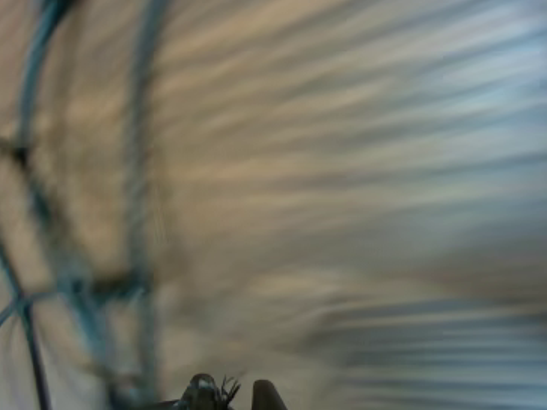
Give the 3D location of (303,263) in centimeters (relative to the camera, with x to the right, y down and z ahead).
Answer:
(0.8, 1.5, 12.7)

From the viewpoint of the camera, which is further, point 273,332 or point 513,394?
point 273,332

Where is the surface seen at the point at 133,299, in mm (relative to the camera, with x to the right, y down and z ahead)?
(-51, 34, 174)

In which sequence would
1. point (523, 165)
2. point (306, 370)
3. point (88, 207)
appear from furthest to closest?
point (88, 207) → point (306, 370) → point (523, 165)

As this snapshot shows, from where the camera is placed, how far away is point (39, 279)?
21.1 cm

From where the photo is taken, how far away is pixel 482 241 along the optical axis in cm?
10.1

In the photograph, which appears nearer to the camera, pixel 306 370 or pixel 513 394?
pixel 513 394

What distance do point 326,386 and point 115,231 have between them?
0.090 m

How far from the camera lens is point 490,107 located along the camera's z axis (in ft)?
0.312

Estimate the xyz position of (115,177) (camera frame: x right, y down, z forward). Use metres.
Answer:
(-0.054, -0.009, 0.164)

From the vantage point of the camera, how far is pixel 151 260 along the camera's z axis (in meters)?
0.163

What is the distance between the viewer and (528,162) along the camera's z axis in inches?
3.68

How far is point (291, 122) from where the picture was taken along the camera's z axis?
4.74 inches

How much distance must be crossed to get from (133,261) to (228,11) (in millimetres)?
90

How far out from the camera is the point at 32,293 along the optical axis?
0.218m

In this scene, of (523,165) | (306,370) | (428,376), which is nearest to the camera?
(523,165)

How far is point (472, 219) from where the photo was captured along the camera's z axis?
0.101 meters

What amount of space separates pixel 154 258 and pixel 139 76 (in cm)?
5.9

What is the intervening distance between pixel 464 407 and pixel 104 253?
128 mm

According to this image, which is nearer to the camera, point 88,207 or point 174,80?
point 174,80

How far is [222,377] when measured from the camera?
155mm

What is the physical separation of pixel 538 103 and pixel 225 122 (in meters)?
0.074
